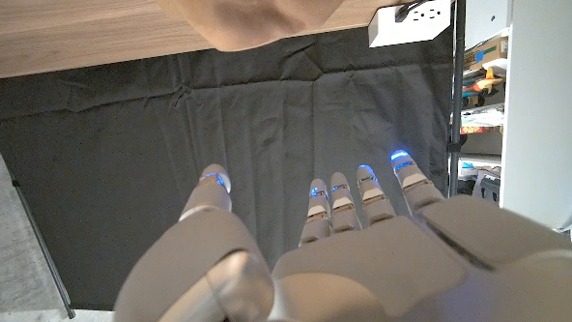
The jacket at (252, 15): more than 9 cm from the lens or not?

Yep.

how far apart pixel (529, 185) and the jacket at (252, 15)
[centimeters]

The straight-line distance between pixel (529, 185) and the jacket at (252, 15) is 172.0 cm.

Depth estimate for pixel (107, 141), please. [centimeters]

Judging by eye, pixel (107, 141) is 74.9 cm from the camera.

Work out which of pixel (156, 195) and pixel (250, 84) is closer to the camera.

From the camera's viewpoint, the closer of pixel (156, 195) and pixel (250, 84) is pixel (250, 84).

